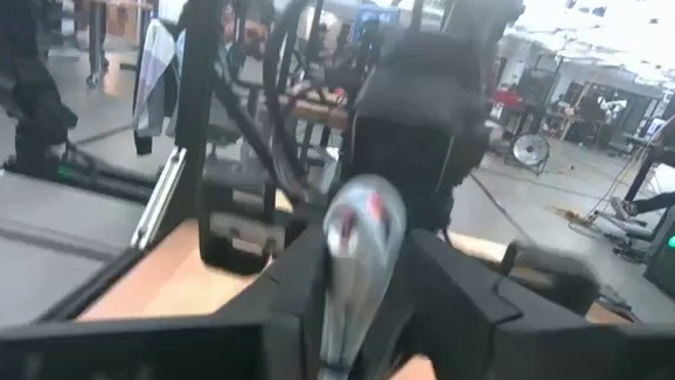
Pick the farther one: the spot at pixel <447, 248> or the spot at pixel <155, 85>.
The spot at pixel <155, 85>.
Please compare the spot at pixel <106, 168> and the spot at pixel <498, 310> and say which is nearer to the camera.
The spot at pixel <498, 310>.
